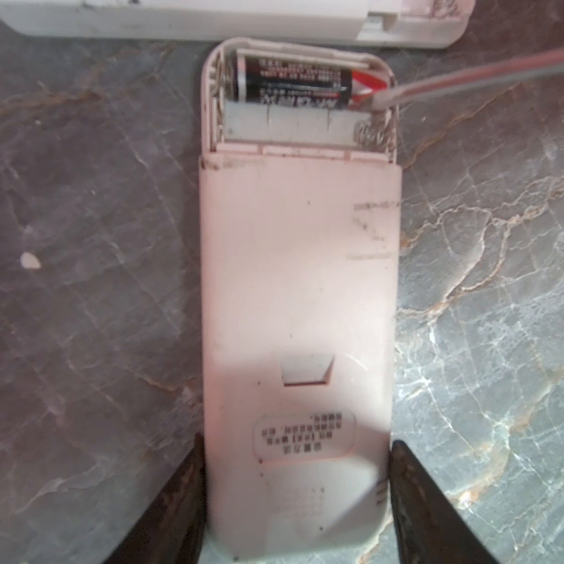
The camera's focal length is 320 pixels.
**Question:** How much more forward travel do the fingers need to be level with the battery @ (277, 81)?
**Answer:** Roughly 3.3 centimeters ahead of the tips.

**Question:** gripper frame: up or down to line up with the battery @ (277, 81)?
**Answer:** It's up in the gripper's frame.

